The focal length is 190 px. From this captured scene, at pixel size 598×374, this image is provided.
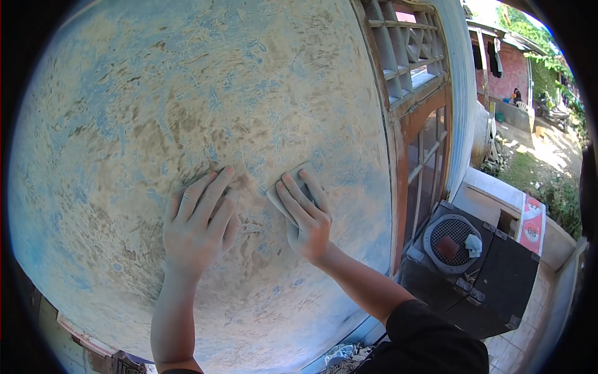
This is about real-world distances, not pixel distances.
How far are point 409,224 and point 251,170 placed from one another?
869 mm

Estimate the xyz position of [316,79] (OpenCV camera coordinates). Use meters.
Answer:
(0.021, -0.177, 0.263)

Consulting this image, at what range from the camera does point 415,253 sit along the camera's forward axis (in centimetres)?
79.8

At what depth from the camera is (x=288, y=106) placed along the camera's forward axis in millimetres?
258

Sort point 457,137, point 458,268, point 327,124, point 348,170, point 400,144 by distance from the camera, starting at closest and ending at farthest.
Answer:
point 327,124 < point 348,170 < point 400,144 < point 458,268 < point 457,137

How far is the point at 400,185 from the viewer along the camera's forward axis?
56.7 centimetres

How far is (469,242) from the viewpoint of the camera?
2.118 ft

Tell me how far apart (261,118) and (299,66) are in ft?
0.326

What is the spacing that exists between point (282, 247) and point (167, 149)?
0.893ft

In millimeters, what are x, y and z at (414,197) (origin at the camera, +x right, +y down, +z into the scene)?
(492, 22, 745)

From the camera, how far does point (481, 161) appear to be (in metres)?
2.221

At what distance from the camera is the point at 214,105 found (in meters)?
0.203

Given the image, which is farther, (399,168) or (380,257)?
(380,257)

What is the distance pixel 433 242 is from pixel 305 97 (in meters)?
0.914

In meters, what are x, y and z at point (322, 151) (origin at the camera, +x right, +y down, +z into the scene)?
(0.034, -0.072, 0.328)

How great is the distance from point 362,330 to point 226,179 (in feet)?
4.829

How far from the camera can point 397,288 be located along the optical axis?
326 millimetres

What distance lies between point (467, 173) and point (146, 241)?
2.454 meters

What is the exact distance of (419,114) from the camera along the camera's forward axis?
1.607 feet

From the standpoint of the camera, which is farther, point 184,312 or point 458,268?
point 458,268

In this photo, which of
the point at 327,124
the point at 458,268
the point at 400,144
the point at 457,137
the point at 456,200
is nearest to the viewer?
the point at 327,124

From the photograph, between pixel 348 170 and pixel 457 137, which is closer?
pixel 348 170

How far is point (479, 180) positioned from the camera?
1.398 meters
